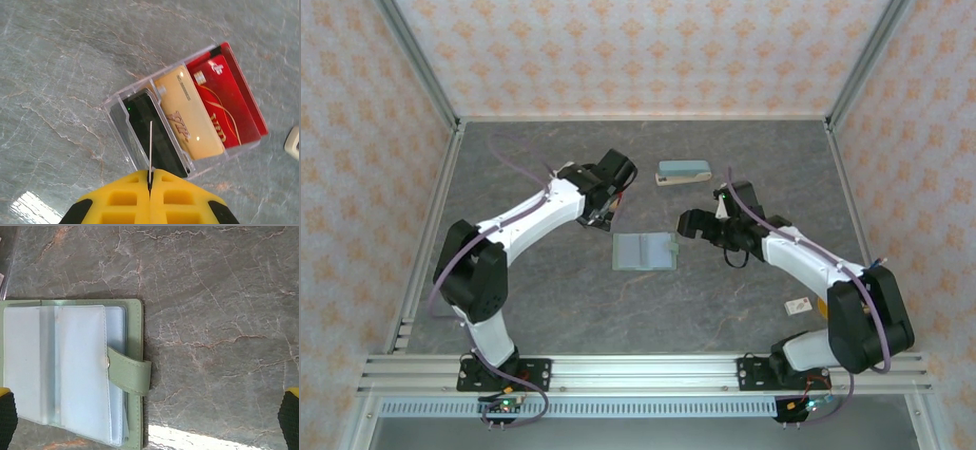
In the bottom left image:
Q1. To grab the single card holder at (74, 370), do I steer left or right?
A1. left

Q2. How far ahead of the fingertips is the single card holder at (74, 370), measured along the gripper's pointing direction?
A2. 9.0 centimeters

